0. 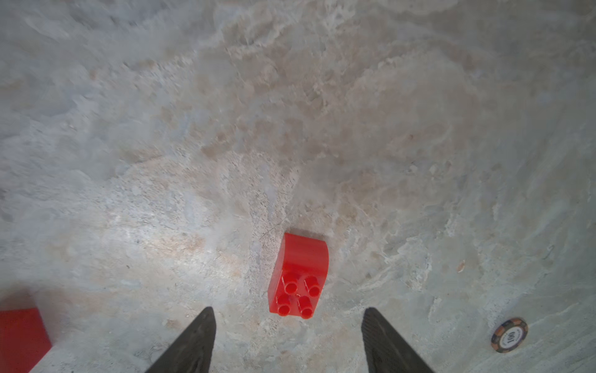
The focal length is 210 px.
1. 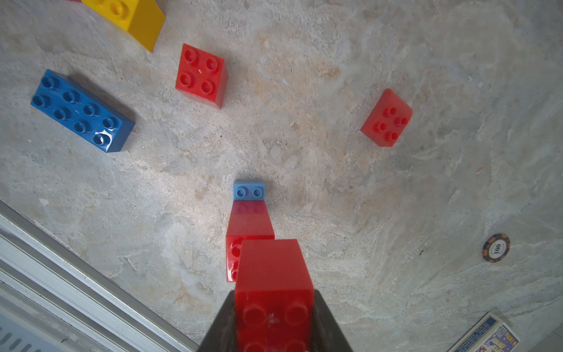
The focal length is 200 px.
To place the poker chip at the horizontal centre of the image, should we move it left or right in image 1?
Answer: left
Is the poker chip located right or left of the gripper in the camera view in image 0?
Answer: right
